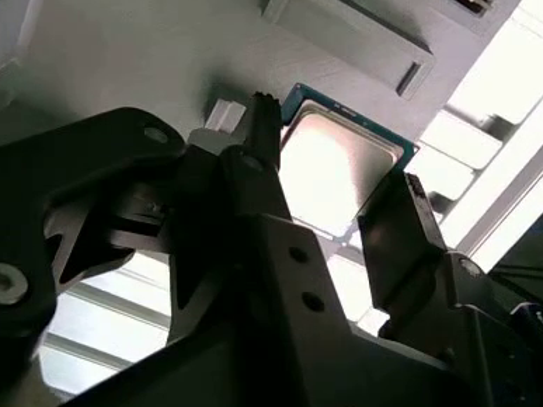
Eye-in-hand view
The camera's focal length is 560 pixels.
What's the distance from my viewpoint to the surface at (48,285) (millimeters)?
72
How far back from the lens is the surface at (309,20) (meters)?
0.178
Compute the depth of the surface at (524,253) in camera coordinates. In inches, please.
50.7
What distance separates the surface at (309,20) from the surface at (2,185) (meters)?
0.123
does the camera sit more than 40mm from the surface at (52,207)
Yes
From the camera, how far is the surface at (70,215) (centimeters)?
9.3
